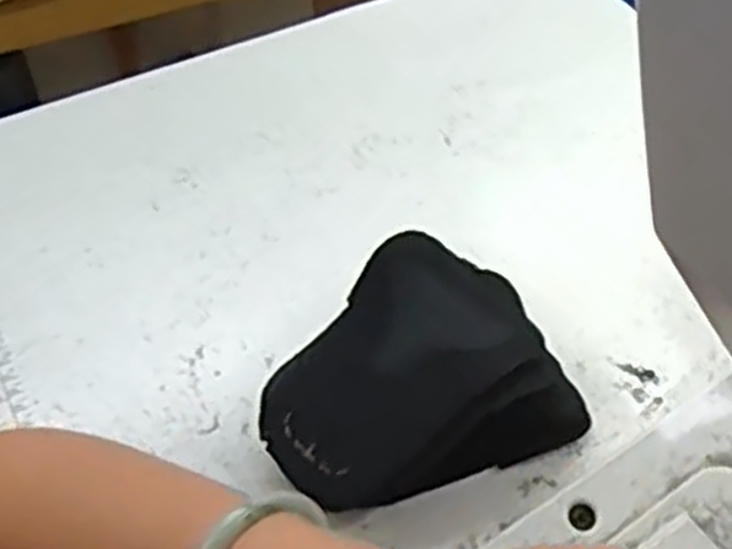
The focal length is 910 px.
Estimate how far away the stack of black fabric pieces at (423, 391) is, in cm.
44.6
